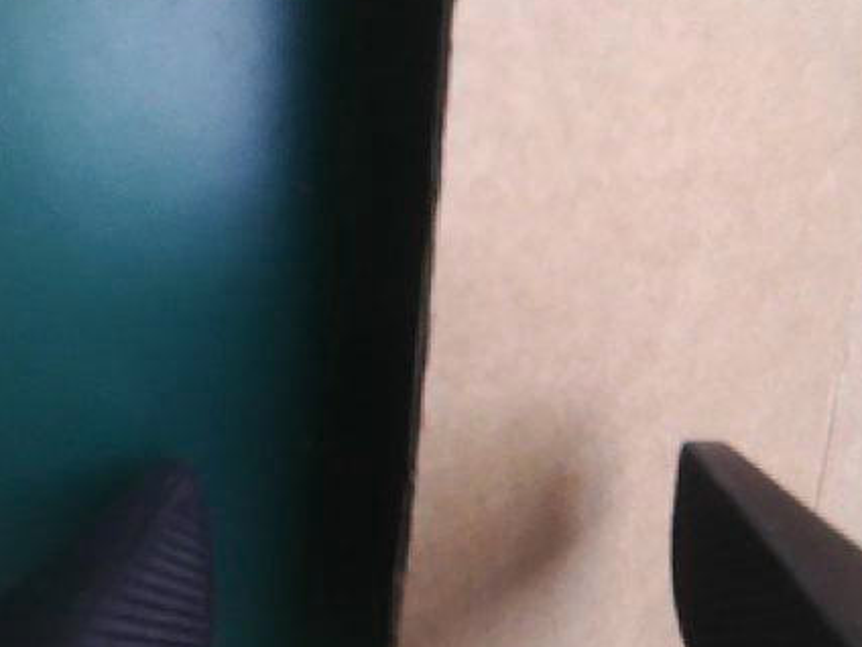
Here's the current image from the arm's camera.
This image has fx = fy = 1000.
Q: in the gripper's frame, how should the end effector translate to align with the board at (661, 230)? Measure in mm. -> right: 30 millimeters; up: 27 millimeters
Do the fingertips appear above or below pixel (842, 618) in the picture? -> above
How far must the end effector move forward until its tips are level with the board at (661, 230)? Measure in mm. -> 28 millimeters
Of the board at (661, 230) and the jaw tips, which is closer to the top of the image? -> the board at (661, 230)
